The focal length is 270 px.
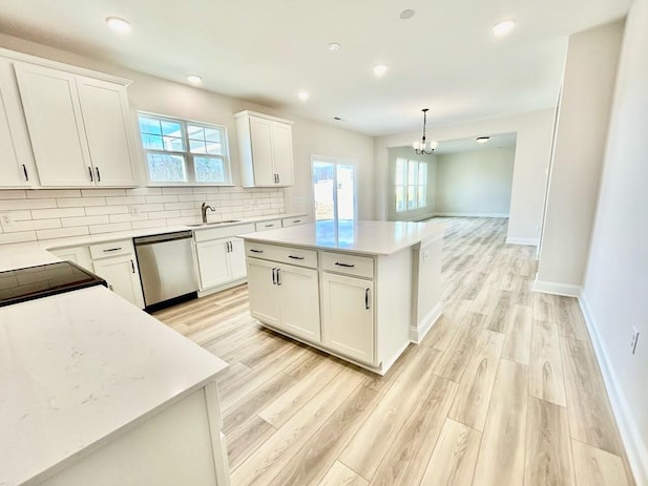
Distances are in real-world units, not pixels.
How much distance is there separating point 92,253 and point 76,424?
8.69ft

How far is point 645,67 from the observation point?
178 centimetres

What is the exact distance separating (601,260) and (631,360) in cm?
121

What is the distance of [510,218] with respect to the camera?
5756mm

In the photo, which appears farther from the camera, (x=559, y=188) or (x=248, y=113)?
(x=248, y=113)

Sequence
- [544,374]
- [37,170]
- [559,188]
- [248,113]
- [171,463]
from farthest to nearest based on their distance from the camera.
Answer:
1. [248,113]
2. [559,188]
3. [37,170]
4. [544,374]
5. [171,463]

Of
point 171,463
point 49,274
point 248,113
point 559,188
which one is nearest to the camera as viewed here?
point 171,463

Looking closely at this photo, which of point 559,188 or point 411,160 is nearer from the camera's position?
point 559,188

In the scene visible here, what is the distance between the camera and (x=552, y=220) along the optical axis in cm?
299

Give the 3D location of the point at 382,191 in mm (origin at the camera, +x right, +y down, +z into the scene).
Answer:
(1615, -1415, 7569)

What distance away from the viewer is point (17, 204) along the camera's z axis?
2.45 metres

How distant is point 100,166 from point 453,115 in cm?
575

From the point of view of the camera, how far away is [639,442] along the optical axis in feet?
3.95

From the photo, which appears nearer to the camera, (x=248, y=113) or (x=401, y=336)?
(x=401, y=336)

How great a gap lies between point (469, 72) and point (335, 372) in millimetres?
3801

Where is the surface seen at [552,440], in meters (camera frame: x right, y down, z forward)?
(1.15, 0.99, 1.36)

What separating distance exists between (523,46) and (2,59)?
15.2 feet

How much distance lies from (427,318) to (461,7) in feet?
8.38

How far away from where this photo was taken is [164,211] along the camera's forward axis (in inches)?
135

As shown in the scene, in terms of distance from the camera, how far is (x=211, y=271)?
11.3ft

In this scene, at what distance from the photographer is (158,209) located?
3368mm

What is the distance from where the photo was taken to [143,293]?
2877 mm

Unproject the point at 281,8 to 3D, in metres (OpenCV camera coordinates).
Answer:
(-0.33, -1.82, 2.15)
